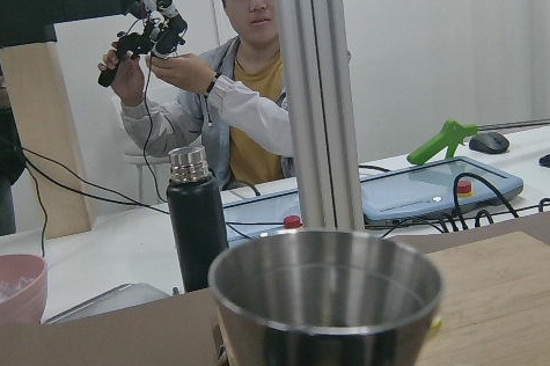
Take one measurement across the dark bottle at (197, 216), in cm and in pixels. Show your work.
Real size ≈ 6.6 cm
Edge pixels: (172, 221), (222, 213)
Apparent size = sqrt((222 - 172)^2 + (221 - 213)^2) = 51 px
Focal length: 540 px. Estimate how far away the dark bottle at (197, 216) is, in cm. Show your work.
Depth = focal length * real size / apparent size = 540 * 6.6 / 51 = 69.9 cm
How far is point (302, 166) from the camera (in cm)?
55.0
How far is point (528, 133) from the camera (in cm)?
138.4
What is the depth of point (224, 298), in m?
0.275
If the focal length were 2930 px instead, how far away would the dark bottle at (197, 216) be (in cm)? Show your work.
Depth = focal length * real size / apparent size = 2930 * 6.6 / 51 = 379.2 cm
